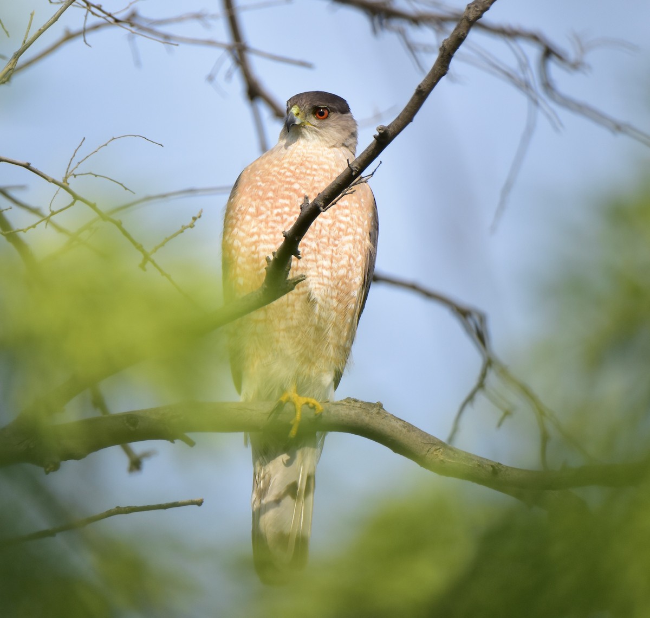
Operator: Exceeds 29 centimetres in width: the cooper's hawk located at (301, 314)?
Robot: no
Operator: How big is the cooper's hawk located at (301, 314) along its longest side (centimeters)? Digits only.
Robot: 42
